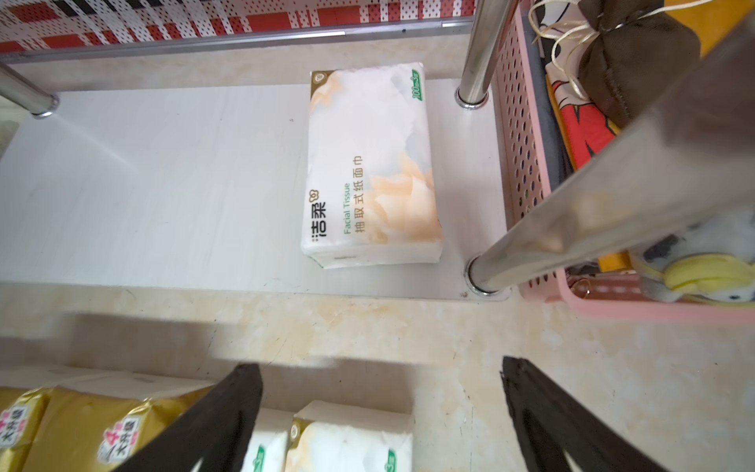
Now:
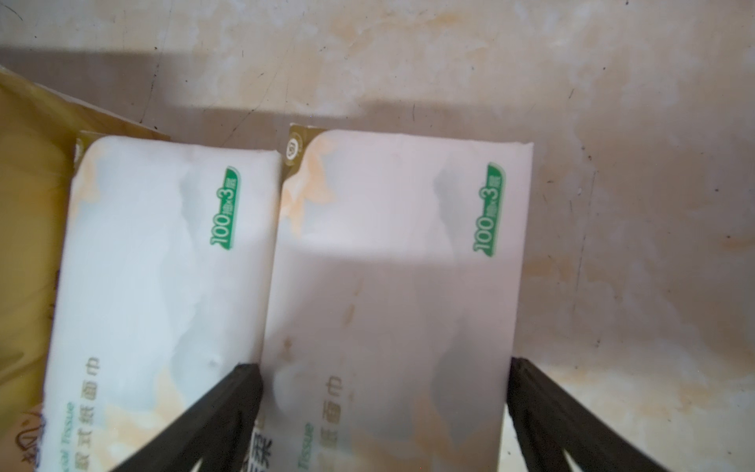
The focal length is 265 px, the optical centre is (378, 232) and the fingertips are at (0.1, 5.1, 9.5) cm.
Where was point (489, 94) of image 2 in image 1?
[409, 355]
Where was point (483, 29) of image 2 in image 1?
[404, 315]
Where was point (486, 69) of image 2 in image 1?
[406, 339]
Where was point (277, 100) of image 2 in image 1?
[285, 355]
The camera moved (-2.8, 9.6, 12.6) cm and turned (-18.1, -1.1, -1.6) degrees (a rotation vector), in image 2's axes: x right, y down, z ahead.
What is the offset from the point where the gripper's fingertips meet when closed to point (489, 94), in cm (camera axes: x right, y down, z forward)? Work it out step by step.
Same point in image 1: (409, 355)
Lens distortion: small, but non-square pixels can throw off triangulation
Depth ~ 14.3 cm
Right of the camera ~ 6.0 cm
Down from the camera ~ -7.0 cm
From the fingertips = (right, down, depth) - fingertips = (6.0, -7.0, 14.3) - (0.1, 5.1, 9.5) = (5.9, -12.1, 4.8) cm
Is that point where the fingertips would close? no
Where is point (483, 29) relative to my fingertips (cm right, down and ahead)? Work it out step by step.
Same point in image 1: (404, 315)
Lens distortion: small, but non-square pixels can throw off triangulation
Depth ~ 14.4 cm
Right of the camera ~ 5.7 cm
Down from the camera ~ -10.3 cm
From the fingertips = (right, down, depth) - fingertips = (5.7, -10.3, 14.4) - (0.1, 5.1, 9.5) = (5.6, -15.4, 4.9) cm
Is that point where the fingertips would close? no
